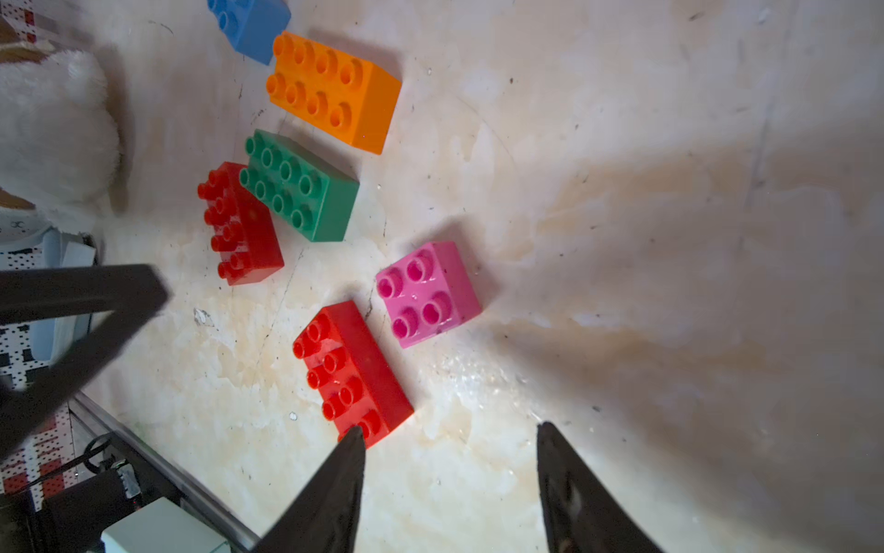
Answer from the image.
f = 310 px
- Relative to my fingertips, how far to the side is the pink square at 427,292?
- 0.7 cm to the left.
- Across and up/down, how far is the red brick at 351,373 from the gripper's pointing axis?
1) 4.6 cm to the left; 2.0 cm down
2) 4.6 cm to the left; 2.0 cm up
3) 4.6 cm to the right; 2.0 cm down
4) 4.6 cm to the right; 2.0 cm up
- 1) 4.6 cm to the left; 2.0 cm down
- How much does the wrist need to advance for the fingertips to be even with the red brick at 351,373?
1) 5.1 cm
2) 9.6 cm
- 1) 5.1 cm
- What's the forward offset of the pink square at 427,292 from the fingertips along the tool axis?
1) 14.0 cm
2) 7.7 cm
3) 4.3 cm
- 3) 4.3 cm
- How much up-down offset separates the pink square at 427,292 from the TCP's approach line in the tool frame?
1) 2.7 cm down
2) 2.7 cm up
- 2) 2.7 cm up
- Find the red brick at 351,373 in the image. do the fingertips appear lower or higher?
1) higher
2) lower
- 2) lower
